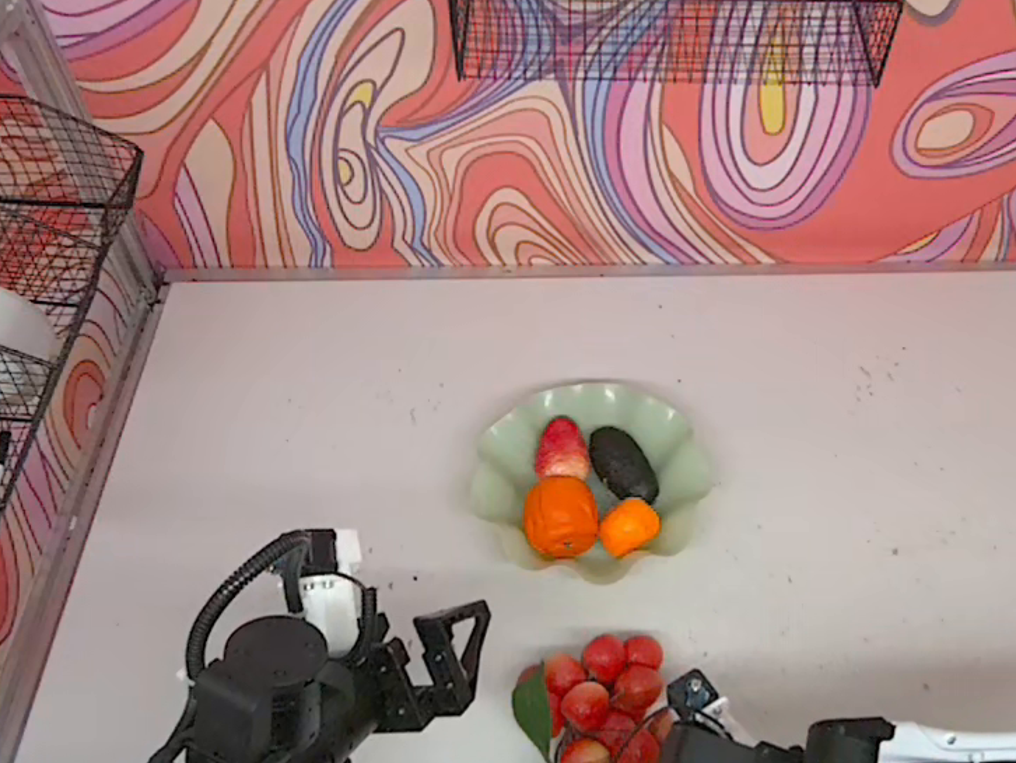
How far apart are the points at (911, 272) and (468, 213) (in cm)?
55.7
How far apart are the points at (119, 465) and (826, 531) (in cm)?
73.0
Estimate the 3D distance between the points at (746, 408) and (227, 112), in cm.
64.4
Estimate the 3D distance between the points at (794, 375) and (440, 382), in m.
0.393
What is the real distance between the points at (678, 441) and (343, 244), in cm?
50.3
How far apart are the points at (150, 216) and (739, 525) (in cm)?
76.7
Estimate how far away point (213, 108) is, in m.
1.105
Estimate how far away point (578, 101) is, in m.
1.110
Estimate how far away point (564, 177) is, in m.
1.182
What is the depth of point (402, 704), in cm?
66.8
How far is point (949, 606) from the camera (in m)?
0.964
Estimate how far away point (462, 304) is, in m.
1.261
